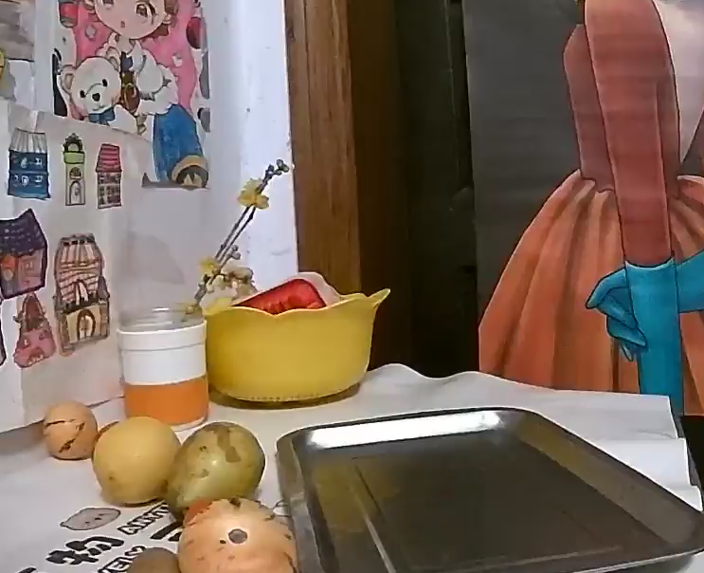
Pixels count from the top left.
range pixel 546,166 to pixel 198,39 (centimetres): 51.0
pixel 546,166 depth from viewpoint (centimetres): 99.9
depth diff pixel 198,39 - pixel 393,568 (centimetres): 48.3
